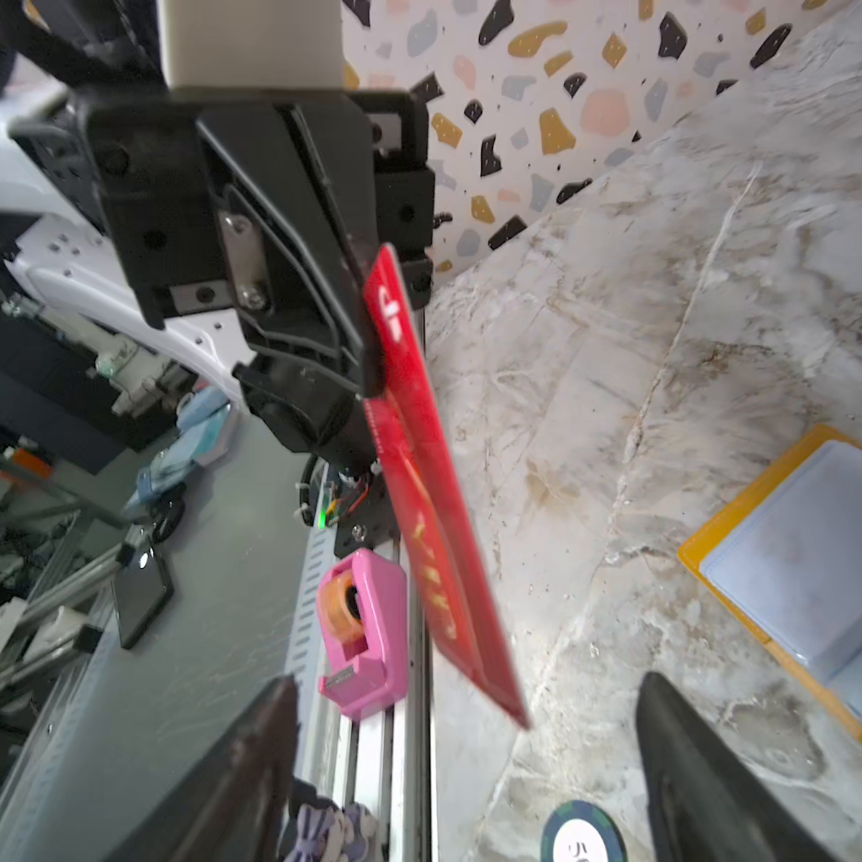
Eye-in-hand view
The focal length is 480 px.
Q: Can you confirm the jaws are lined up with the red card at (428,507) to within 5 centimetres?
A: Yes.
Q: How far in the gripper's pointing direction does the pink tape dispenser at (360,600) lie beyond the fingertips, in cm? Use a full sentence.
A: Projected onto the approach axis, the distance from the fingertips to the pink tape dispenser at (360,600) comes to 19.1 centimetres.
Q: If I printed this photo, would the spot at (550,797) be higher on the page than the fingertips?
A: No.
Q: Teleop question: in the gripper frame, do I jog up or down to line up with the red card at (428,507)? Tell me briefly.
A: It's up.
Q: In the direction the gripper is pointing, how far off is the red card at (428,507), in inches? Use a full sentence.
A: Depth-wise, along the approach, the red card at (428,507) lies in front of the fingers by 1.0 inches.
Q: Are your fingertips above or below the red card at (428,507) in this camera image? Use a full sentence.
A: In the camera image, the fingertips are below the red card at (428,507).
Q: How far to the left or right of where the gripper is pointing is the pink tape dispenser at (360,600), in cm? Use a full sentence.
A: The lateral move that lines the hand up with the pink tape dispenser at (360,600) is 7.2 centimetres to the left.
